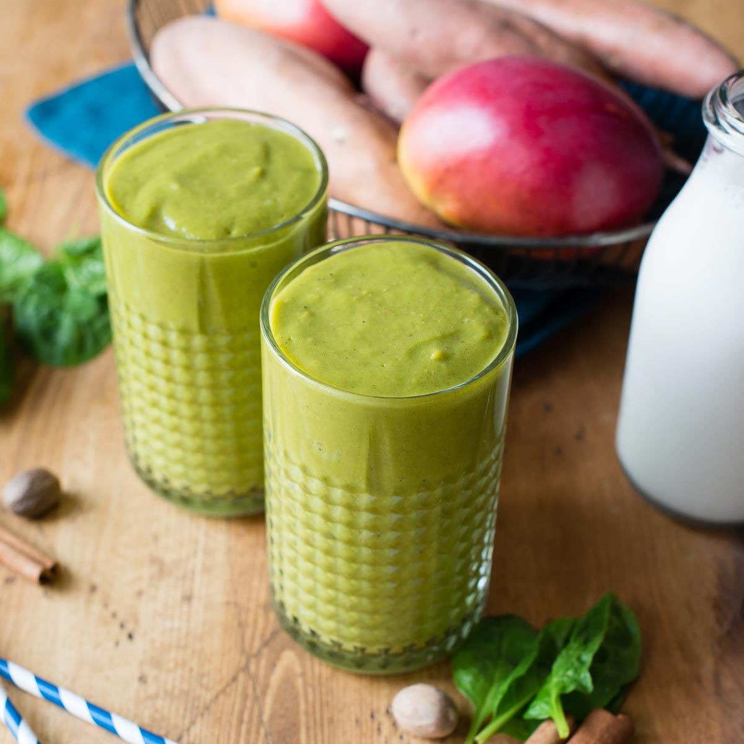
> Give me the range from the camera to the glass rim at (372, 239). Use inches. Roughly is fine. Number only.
18
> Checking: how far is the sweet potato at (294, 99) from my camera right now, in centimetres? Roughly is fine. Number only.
58
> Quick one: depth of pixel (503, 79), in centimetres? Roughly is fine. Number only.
54
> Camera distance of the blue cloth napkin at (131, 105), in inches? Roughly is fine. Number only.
27
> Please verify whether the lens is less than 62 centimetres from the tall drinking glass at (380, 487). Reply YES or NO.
YES.
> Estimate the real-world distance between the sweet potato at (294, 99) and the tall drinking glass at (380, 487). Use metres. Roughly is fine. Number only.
0.21
